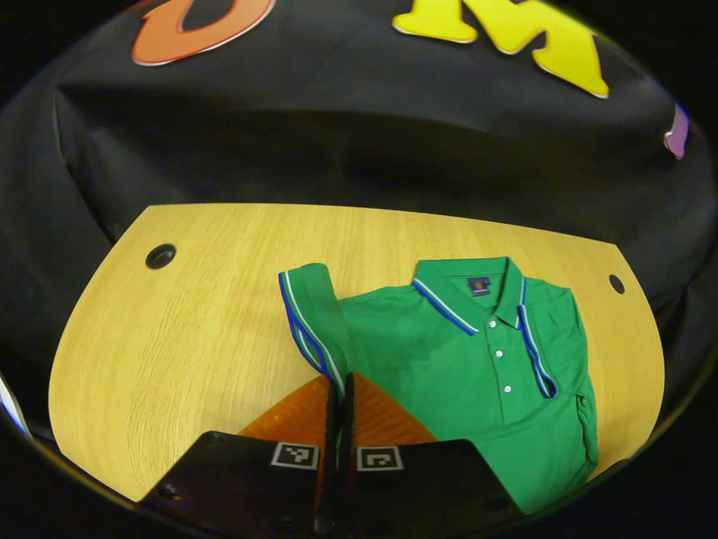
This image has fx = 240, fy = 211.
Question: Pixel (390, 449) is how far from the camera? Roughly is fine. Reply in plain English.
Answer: Approximately 61 millimeters.

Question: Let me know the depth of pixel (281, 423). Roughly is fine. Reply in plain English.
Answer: That's 79 millimeters.

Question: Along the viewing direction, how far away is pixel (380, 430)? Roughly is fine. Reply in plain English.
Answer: 79 millimeters or so.

